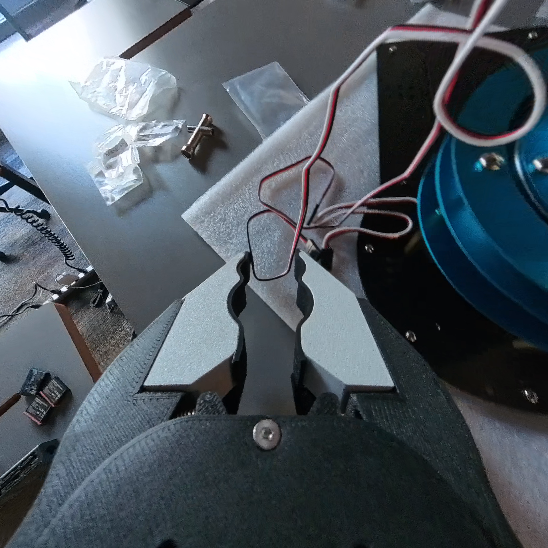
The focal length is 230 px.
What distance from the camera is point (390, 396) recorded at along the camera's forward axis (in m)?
0.06

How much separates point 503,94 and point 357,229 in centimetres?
8.0

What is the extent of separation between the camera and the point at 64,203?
209mm

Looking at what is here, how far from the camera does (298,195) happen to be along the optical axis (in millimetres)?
172

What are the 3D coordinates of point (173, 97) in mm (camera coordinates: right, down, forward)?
(-103, -182, 237)

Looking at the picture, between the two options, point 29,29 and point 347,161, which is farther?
point 29,29

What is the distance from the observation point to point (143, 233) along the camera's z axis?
0.19 m

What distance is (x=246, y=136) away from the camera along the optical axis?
205 millimetres

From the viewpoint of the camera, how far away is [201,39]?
264mm

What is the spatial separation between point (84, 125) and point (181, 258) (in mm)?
206

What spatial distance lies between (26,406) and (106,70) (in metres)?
0.69

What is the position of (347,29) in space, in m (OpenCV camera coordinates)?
(0.075, -0.249, 0.235)

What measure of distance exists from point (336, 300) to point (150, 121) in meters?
0.25

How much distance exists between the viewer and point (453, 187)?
3.56 inches

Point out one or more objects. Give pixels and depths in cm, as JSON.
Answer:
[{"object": "table", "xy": [118, 237], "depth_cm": 18.8}, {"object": "foam sheet", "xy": [237, 195], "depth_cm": 17.9}, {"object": "metal cross wrench", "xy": [197, 135], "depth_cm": 20.3}]

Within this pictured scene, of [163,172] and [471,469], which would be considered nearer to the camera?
[471,469]

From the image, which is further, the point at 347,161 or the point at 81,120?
the point at 81,120

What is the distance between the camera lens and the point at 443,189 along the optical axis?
3.67 inches
